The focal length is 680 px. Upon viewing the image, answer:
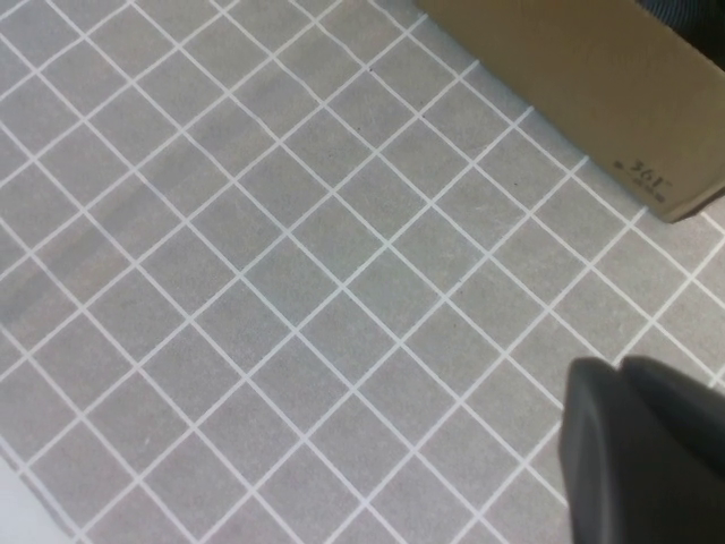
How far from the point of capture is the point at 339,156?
43.2 cm

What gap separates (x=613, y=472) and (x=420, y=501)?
338 millimetres

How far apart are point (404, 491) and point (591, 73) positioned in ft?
0.84

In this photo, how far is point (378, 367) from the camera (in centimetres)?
39.3

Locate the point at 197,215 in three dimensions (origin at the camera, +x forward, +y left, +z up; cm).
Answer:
(41.7, 9.5, 3.9)

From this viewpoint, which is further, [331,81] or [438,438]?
[331,81]

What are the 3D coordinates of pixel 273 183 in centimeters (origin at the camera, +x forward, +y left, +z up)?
(42.5, 4.9, 6.0)

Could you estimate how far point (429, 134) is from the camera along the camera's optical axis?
0.44 m

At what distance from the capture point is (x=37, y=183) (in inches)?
16.50

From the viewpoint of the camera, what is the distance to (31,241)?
408 mm

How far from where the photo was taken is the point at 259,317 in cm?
40.0

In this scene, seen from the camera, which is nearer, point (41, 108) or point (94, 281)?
point (94, 281)

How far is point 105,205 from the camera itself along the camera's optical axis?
416 mm

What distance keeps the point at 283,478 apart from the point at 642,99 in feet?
0.93

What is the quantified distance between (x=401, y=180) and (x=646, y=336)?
6.81 inches

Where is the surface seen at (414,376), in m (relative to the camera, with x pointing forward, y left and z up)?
(0.393, -0.035, -0.056)

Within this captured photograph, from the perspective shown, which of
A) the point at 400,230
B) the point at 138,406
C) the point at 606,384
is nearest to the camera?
the point at 606,384

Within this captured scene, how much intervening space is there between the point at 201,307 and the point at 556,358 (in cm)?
21.0

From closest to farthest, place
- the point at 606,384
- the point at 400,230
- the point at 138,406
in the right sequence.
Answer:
the point at 606,384
the point at 138,406
the point at 400,230

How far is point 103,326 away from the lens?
395 millimetres

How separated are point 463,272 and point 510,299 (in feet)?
0.10

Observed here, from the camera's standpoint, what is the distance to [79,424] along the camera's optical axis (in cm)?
37.8

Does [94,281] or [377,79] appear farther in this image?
[377,79]
